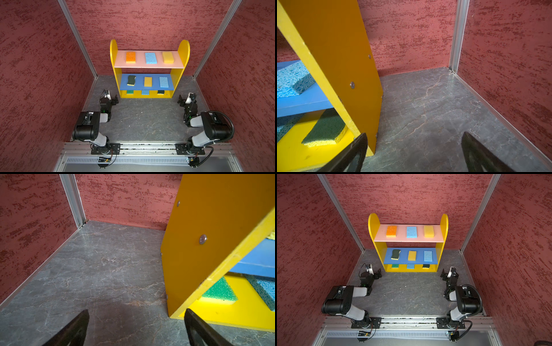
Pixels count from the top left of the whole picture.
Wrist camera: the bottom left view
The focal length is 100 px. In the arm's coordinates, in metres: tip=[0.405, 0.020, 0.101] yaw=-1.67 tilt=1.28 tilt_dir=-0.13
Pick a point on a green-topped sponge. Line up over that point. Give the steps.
Green-topped sponge: at (220, 291)
Going straight down, the gripper lands at: (131, 337)
Gap right in the image ≈ 0.175 m
Gap up in the image ≈ 0.064 m
Image right, in the arm's axes = (cos(yaw), sin(yaw)) = (cos(-1.67), sin(-1.67)) = (-0.099, -0.995)
Image up, in the arm's axes = (-sin(yaw), cos(yaw)) = (0.995, -0.099)
Move = gap right × image right + gap up × image up = 0.175 × (-0.099, -0.995) + 0.064 × (0.995, -0.099) = (0.046, -0.180) m
New position = tip + move = (0.405, 0.020) + (0.046, -0.180) = (0.451, -0.160) m
Length of the move = √(0.046² + (-0.180)²) = 0.186 m
Lined up already (within 0.02 m)? 0.186 ≥ 0.02, so no
